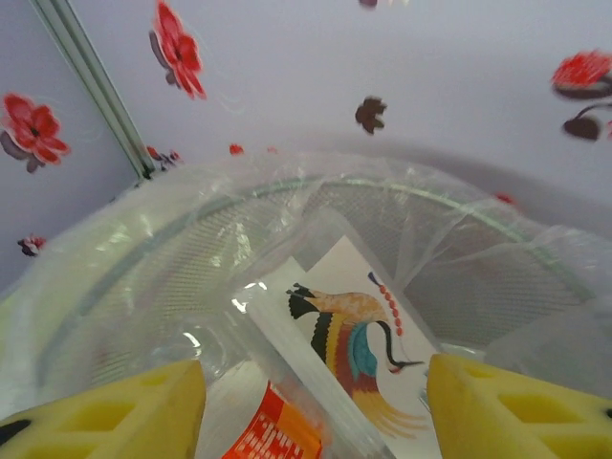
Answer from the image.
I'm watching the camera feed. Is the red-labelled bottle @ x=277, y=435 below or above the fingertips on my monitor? Below.
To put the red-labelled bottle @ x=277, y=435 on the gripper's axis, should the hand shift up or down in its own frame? Down.
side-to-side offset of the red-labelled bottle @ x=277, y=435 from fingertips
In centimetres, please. 1.5 cm left.
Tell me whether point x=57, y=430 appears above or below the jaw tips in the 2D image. Below.
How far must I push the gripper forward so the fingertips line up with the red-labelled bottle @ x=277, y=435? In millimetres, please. 40 mm.
